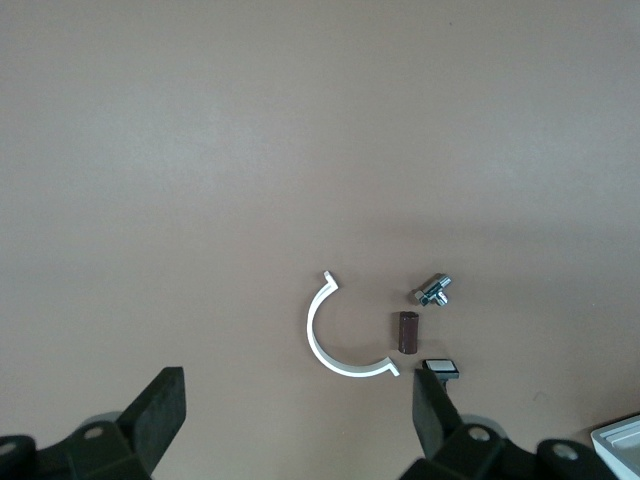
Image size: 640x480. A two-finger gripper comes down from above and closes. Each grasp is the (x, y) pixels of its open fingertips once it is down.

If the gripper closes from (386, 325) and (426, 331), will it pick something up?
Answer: Yes

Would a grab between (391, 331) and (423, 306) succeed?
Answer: No

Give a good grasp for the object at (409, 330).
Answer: [[392, 331], [421, 331]]

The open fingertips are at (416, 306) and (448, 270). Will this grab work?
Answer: Yes

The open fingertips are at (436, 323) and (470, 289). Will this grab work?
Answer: No

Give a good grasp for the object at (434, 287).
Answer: [[424, 277], [445, 307]]

